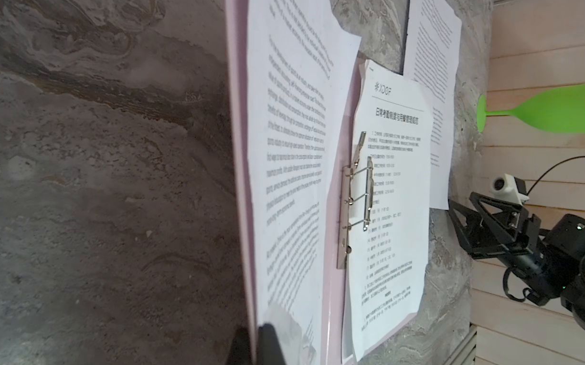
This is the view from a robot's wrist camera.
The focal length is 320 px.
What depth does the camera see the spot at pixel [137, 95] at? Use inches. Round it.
The camera is 7 in from the spot at pixel [137, 95].

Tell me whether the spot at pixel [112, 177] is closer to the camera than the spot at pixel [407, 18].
Yes.

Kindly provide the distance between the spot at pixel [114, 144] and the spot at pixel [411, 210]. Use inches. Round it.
My estimate is 16 in.

